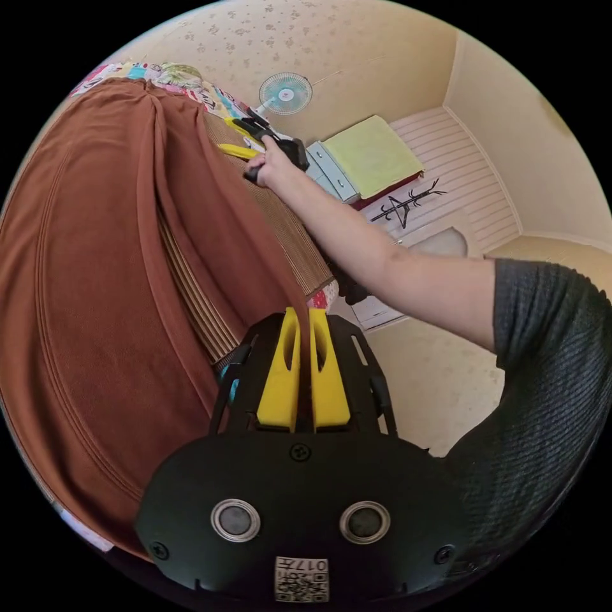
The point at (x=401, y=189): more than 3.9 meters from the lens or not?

no

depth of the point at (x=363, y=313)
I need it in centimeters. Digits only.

298.4

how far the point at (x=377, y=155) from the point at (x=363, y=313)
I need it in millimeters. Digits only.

2433

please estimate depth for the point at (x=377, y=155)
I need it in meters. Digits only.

1.719

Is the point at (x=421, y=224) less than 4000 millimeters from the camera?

yes

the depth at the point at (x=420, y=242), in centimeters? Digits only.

220.7

